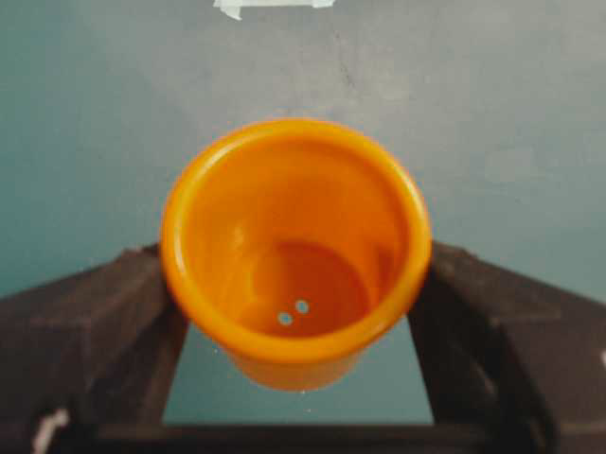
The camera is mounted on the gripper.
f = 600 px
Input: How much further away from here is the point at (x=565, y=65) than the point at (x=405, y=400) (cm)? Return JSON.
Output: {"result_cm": 8.5}
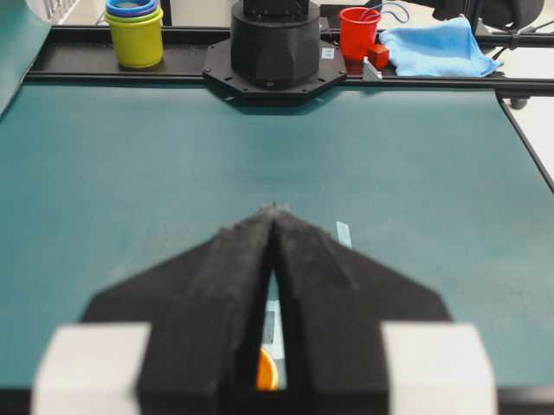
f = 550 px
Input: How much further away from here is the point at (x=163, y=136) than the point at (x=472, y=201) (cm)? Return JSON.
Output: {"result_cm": 10.8}
